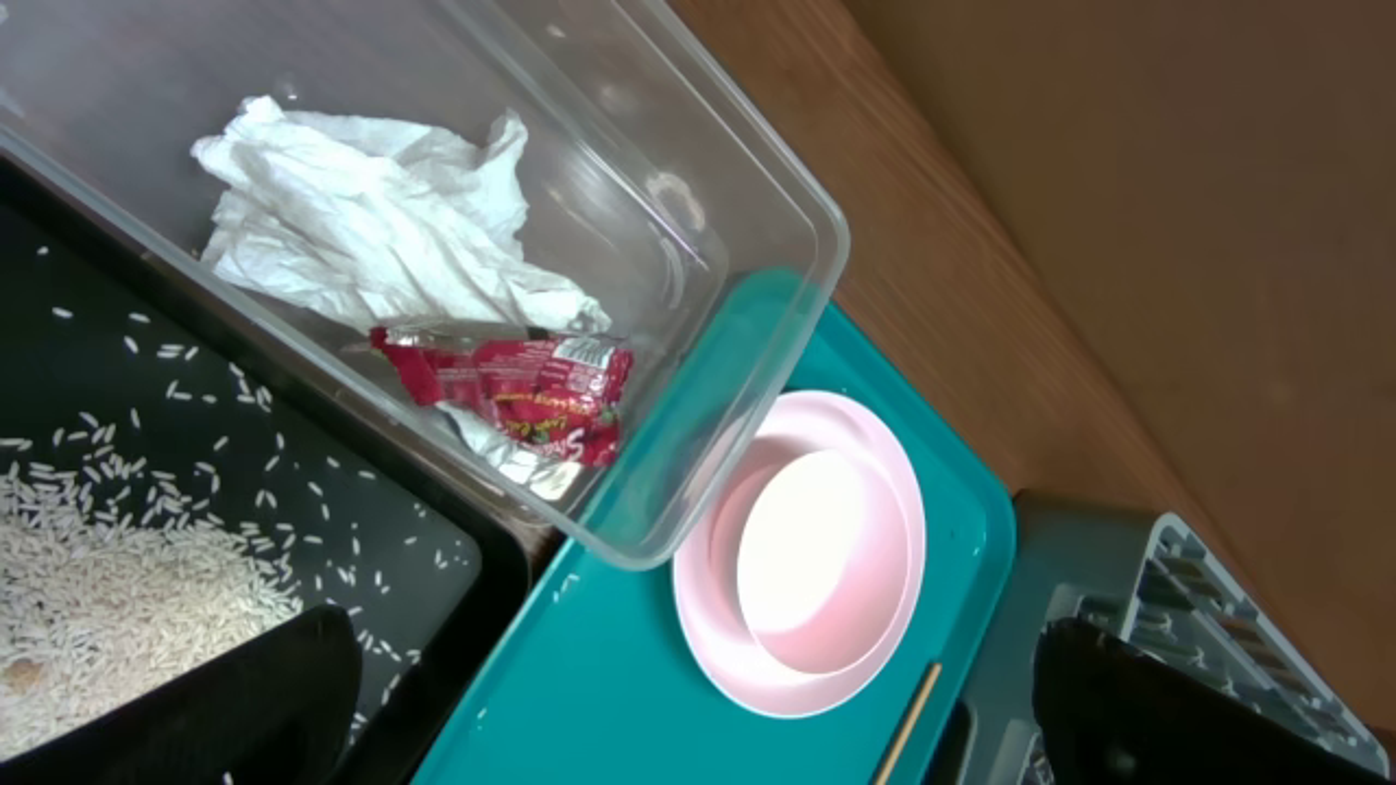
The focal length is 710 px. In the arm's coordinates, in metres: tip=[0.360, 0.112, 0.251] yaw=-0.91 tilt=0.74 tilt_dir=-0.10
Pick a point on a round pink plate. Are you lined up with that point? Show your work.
Round pink plate: pixel (816, 421)
Where the gripper would land, going straight down: (392, 494)
Offset right in the image ≈ 0.234 m
Offset up in the image ≈ 0.035 m
Image right, in the arm's axes = (cos(yaw), sin(yaw)) = (cos(-0.91), sin(-0.91)) = (0.614, -0.790)
Image up, in the arm's axes = (-sin(yaw), cos(yaw)) = (0.790, 0.614)
Move = offset right × image right + offset up × image up = 0.234 × (0.614, -0.790) + 0.035 × (0.790, 0.614) = (0.171, -0.163) m
New position = tip + move = (0.360, 0.112) + (0.171, -0.163) = (0.531, -0.051) m
Length of the move = √(0.171² + (-0.163)²) = 0.236 m
Lined up (within 0.02 m)? 0.236 ≥ 0.02, so no
